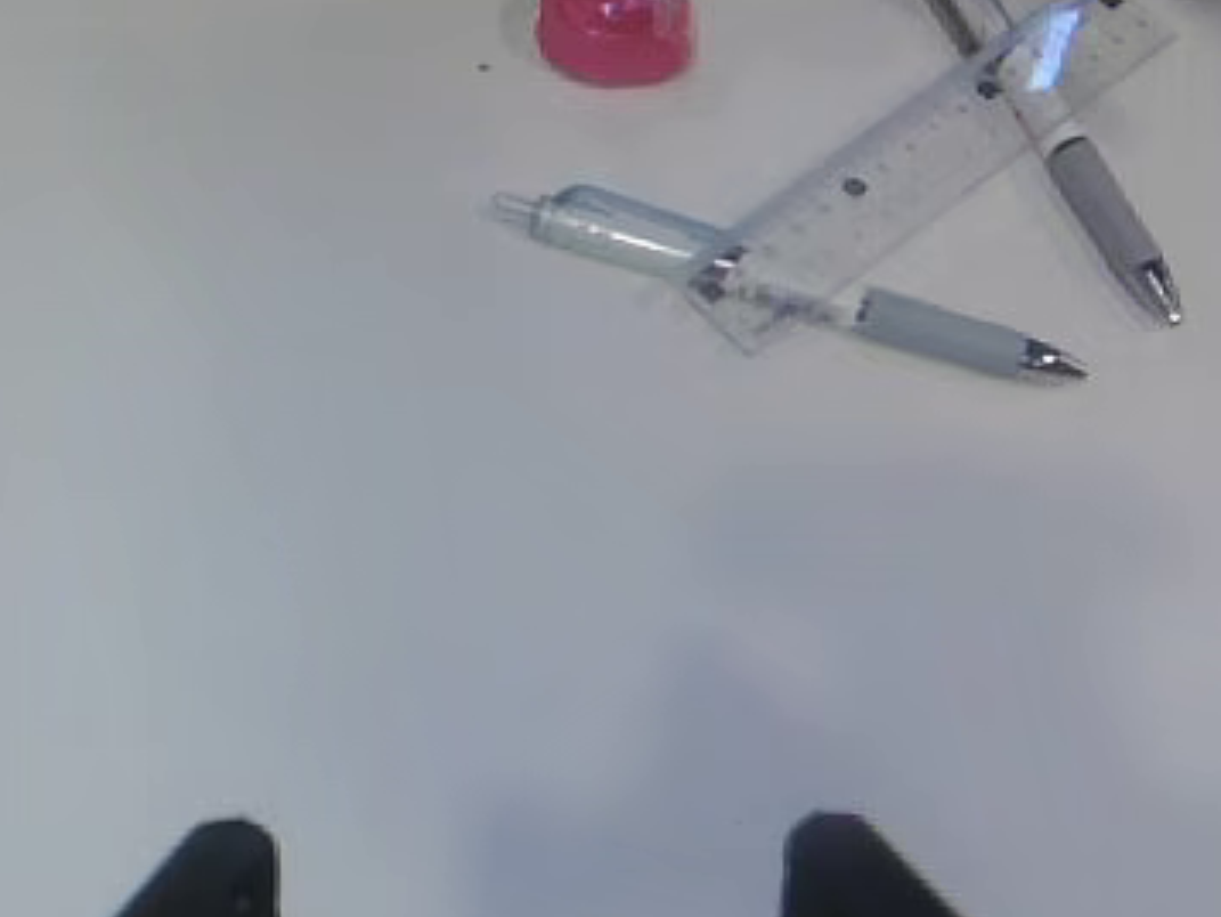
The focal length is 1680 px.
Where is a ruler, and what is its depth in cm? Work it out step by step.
Location: (894, 176)
Opposite edges: (922, 94), (983, 180)
Apparent size = √((983 − 922)² + (180 − 94)²) = 105 px
Physical size ≈ 2.9 cm
Depth = focal length × physical size ÷ apparent size = 1680 × 2.9 ÷ 105 = 46.4 cm
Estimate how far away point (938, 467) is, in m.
0.398
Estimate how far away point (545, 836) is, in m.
0.352
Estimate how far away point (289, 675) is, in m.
0.366
